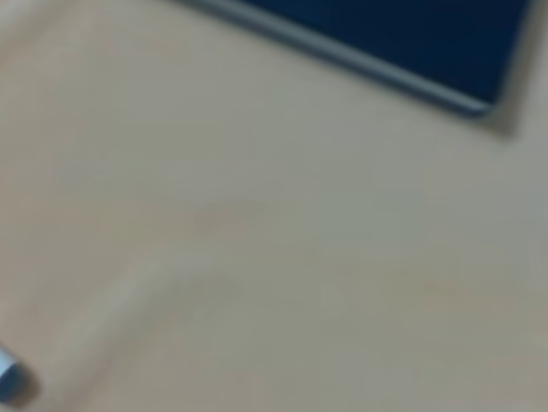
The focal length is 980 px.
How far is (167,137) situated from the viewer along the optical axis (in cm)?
34.4

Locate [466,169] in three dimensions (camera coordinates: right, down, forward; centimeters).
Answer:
(6.9, -1.3, 35.3)

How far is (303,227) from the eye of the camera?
0.341m

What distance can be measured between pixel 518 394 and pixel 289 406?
79 millimetres

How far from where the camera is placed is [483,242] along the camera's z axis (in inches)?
13.63

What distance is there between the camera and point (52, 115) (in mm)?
342

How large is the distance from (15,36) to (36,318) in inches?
3.87

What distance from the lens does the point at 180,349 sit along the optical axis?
32.6 centimetres

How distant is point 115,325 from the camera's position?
1.069ft

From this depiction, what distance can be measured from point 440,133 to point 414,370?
86 millimetres

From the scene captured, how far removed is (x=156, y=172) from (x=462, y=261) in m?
0.111

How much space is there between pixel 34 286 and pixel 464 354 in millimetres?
146

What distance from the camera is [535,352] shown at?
1.109 feet

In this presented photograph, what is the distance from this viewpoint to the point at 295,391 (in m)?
0.326

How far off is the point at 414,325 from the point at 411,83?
86 millimetres

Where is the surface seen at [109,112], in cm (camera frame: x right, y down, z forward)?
(-5.6, -3.2, 34.4)

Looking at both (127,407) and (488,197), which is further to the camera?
(488,197)

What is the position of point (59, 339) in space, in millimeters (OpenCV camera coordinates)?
(-69, 43, 323)

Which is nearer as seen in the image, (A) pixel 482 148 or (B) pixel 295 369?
(B) pixel 295 369

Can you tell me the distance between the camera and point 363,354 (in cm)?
33.2

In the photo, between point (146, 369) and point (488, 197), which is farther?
point (488, 197)
